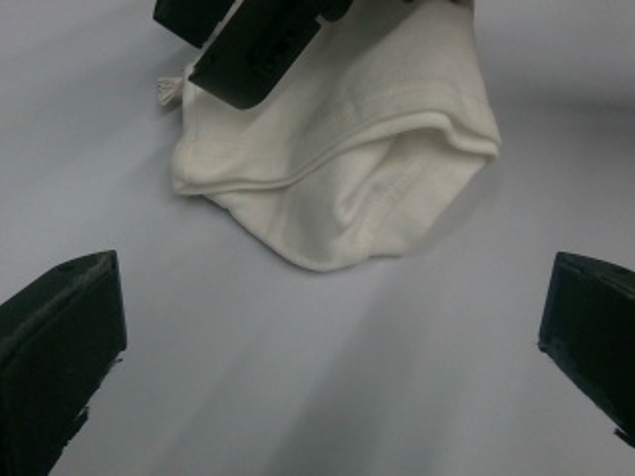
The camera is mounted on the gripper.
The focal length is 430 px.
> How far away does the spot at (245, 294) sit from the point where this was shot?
154mm
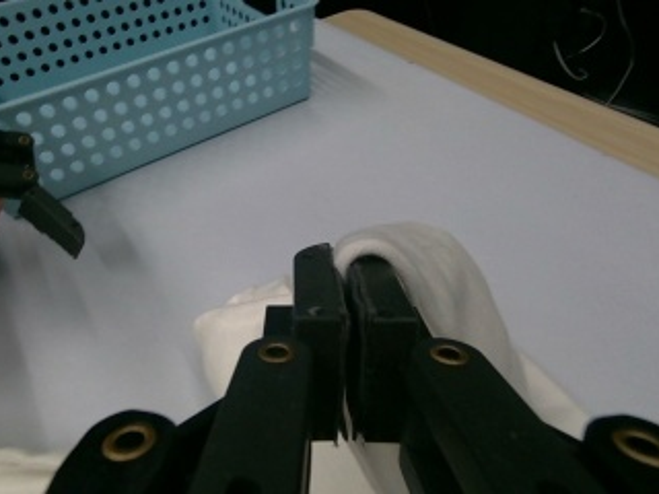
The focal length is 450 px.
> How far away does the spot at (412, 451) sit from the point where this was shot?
74mm
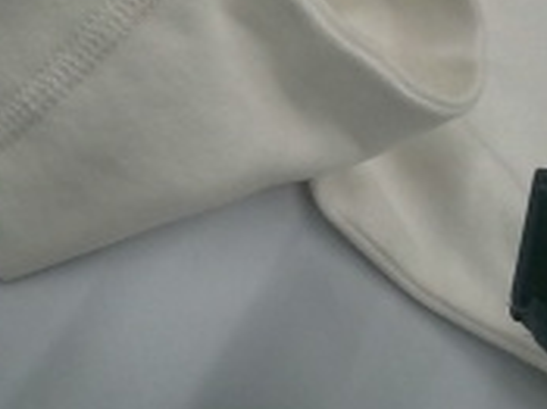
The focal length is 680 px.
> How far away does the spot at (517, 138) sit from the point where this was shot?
189mm
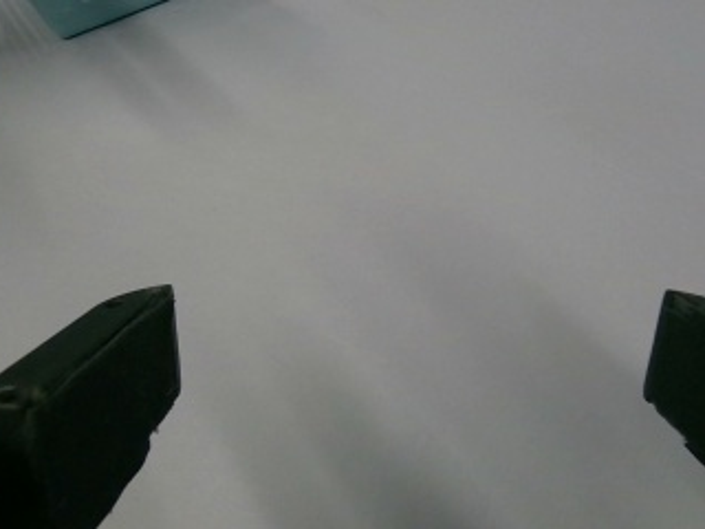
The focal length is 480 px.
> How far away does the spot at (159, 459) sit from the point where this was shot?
161mm
